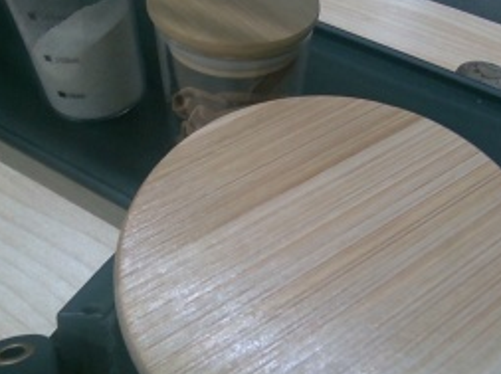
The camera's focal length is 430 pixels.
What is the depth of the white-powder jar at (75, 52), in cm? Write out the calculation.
True span: about 4.9 cm
Endpoints: (33, 60), (137, 42)
Apparent span = sqrt((137 - 33)^2 + (60 - 42)^2) = 106 px
Depth = focal length * true span / apparent span = 430 * 4.9 / 106 = 19.9 cm
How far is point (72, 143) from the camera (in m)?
0.218
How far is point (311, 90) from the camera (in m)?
0.258
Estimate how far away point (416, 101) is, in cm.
25.9
